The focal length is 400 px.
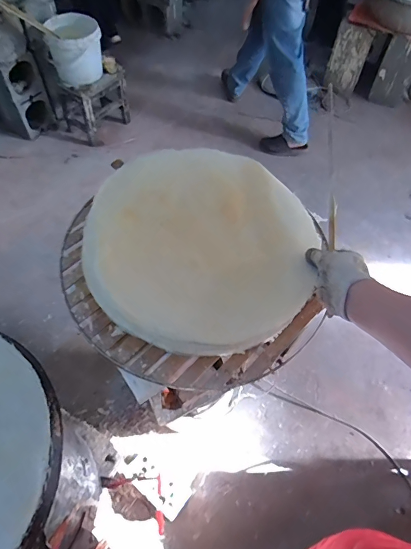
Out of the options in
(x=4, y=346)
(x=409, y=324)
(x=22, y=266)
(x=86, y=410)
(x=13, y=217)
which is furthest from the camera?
(x=13, y=217)

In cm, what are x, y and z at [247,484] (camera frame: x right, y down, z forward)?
(13.4, 67.0, 127.2)

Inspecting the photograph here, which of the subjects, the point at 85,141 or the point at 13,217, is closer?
the point at 13,217

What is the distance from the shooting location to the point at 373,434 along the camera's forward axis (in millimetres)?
1399

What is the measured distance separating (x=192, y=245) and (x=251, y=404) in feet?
3.020

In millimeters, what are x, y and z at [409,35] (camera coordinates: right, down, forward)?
(1149, -1342, 2238)

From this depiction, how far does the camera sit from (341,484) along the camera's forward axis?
1.292m

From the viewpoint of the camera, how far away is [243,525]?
4.017 ft

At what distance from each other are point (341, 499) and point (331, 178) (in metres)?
1.474

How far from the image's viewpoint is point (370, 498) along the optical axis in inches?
50.29

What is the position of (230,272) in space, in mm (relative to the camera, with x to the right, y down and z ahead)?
(39, -3, 635)

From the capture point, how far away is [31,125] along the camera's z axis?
2.222 meters

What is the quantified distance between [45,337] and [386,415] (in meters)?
1.278

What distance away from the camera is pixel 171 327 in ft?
1.904

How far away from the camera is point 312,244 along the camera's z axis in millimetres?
660

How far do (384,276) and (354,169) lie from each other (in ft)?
2.075

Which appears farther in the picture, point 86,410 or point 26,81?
point 26,81

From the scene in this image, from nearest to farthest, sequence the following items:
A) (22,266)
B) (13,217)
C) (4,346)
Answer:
(4,346) → (22,266) → (13,217)

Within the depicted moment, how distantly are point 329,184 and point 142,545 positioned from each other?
1.765 meters

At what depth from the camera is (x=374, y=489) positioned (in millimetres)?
1288

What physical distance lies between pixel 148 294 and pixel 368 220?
168.3 cm

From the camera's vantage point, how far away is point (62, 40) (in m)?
1.783

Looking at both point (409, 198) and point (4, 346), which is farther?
point (409, 198)
